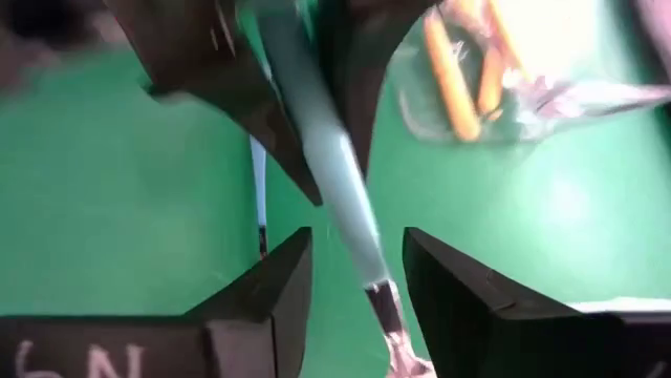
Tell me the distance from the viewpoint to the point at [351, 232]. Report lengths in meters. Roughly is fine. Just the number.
0.13

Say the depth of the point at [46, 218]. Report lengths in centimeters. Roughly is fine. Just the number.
18

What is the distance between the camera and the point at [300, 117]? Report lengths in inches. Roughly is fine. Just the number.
4

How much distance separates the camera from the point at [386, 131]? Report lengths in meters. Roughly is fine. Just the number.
0.25

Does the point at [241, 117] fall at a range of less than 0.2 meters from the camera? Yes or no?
yes

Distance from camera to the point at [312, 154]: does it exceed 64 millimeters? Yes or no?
yes

